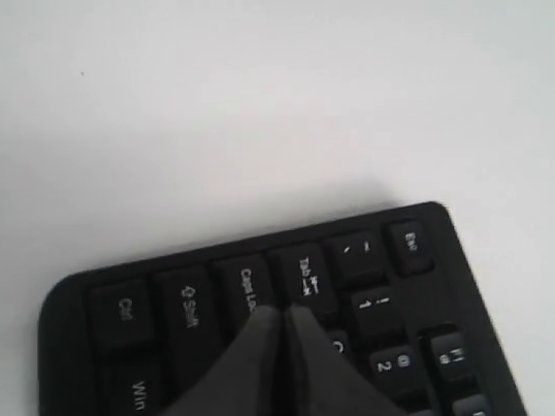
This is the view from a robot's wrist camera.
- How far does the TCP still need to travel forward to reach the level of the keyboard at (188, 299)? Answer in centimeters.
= 3.8
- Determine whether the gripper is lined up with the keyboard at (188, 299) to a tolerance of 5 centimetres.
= yep
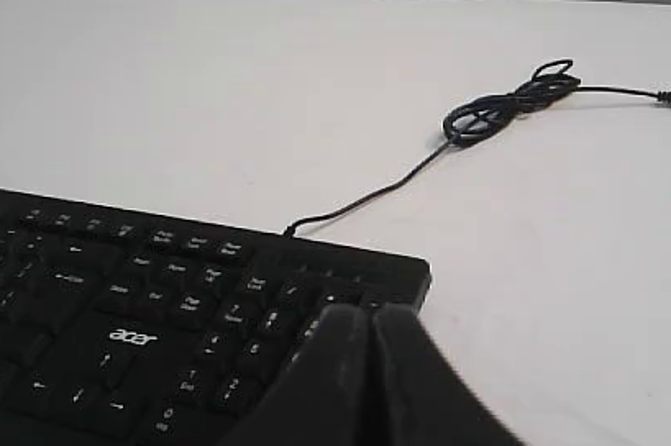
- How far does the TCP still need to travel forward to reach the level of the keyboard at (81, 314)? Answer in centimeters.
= 22.4
